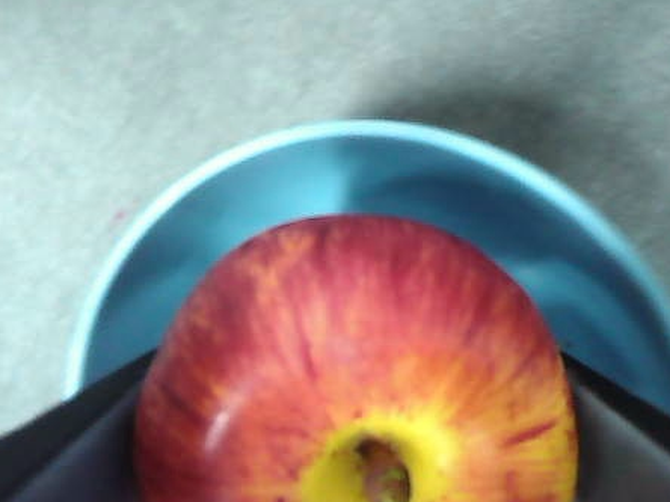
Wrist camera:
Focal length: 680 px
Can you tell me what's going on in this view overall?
A red and yellow fruit is held between two dark gripper fingers, right above a light blue round container. The container rests on a plain, pale grey surface, with a soft shadow falling behind it. It looks as if the fruit is either being put in or lifted out.

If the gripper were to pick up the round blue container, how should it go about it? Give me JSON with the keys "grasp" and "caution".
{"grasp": "pinch the rim, with one finger inside and one outside", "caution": "keep it level and avoid squeezing too hard"}

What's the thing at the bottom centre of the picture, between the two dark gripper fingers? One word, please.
Apple

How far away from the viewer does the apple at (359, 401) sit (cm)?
It's roughly 8.9 centimetres from the lens.

